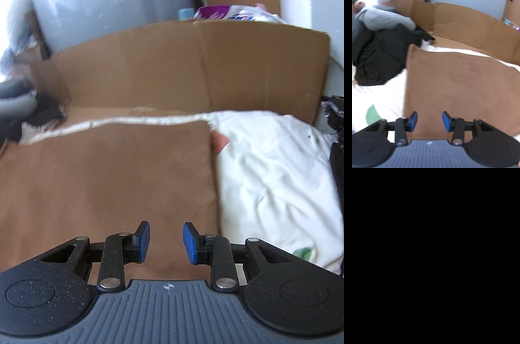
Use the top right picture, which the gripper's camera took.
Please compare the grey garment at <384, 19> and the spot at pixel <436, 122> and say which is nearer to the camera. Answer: The spot at pixel <436, 122> is nearer the lens.
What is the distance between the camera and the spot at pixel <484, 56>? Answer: Estimated at 39.1 cm.
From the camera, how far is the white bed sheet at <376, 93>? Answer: Around 24.3 cm.
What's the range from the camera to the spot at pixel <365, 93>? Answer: Roughly 23.6 cm from the viewpoint.
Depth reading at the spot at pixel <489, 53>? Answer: Around 50.7 cm.
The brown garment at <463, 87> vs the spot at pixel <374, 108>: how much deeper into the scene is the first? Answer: Looks like 6.9 cm.
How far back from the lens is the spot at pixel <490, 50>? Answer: It's about 50.6 cm away.
